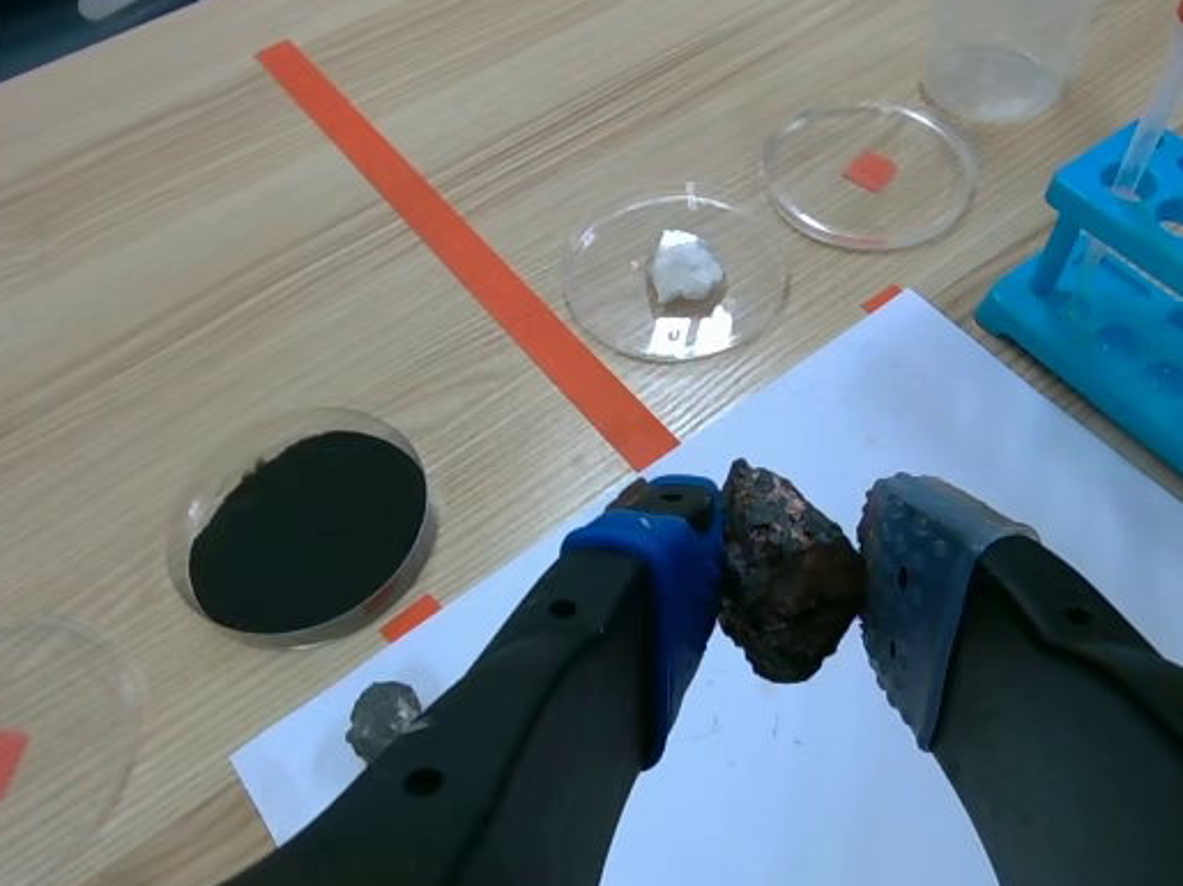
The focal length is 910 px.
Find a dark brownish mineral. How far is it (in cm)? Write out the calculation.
Position in the image: (792, 571)
Edge pixels: (726, 571), (865, 573)
Apparent size = sqrt((865 - 726)**2 + (573 - 571)**2) = 139 px
Actual size ~ 2.0 cm
Distance = focal length * actual size / apparent size = 910 * 2.0 / 139 = 13.1 cm
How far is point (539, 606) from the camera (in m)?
0.101
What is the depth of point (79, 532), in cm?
31.1
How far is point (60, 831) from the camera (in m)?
0.261
